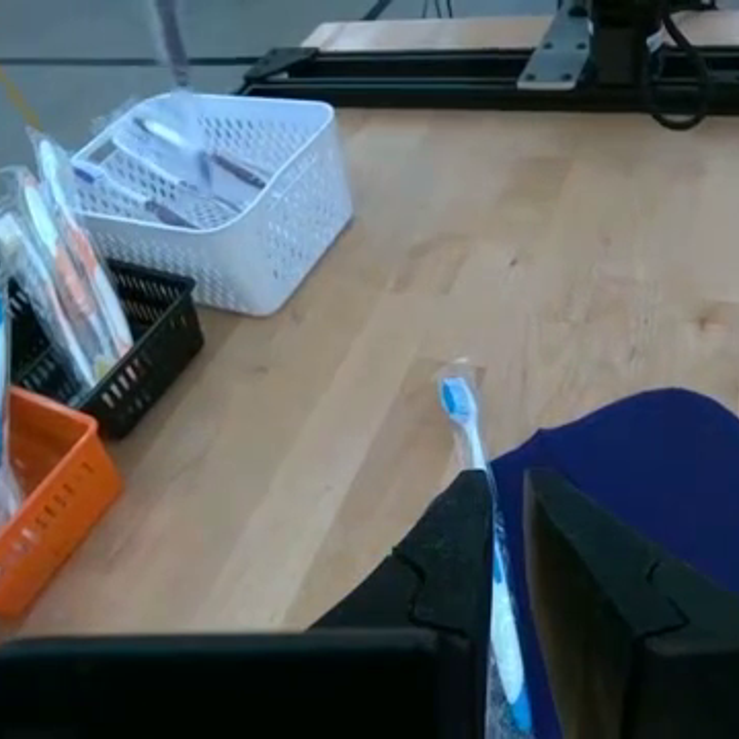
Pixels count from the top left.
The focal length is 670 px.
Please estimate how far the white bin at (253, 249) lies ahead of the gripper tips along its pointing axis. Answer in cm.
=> Close to 32.7 centimeters.
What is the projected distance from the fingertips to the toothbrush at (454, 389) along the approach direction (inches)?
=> About 10.5 inches along the axis.
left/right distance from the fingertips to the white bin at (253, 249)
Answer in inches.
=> 5.1 inches to the left or so.
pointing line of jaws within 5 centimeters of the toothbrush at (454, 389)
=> Nope.
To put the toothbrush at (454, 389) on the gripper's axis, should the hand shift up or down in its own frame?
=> Shift down.
